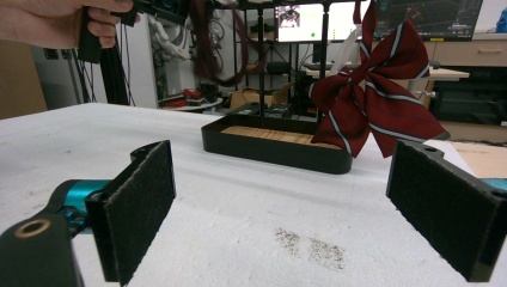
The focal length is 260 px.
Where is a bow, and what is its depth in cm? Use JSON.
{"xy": [374, 102], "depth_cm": 27.2}
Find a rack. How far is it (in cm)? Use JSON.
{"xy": [275, 148], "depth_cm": 30.8}
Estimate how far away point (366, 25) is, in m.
0.272
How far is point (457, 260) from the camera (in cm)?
7.1
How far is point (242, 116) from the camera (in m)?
0.419
